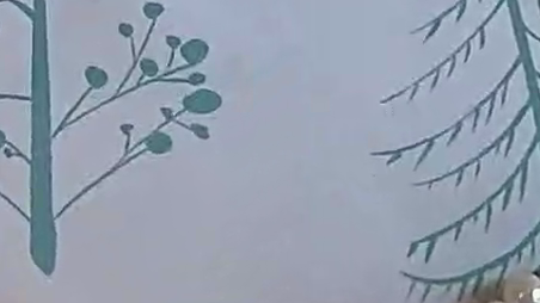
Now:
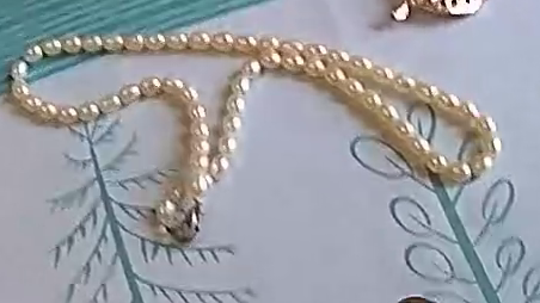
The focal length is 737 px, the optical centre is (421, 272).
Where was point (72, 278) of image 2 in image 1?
[438, 12]
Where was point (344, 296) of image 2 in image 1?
out of view
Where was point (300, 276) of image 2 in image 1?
out of view
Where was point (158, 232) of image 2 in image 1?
out of view
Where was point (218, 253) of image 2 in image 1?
out of view
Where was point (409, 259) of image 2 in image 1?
out of view
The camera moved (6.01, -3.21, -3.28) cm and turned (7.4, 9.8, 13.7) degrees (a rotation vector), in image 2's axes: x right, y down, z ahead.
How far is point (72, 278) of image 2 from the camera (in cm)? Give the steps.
In image 1: (438, 12)
Lens distortion: too large to triangulate
Depth ≈ 17.7 cm
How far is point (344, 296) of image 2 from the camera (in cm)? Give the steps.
In image 1: out of view, so can't triangulate
Depth ≈ 18.6 cm
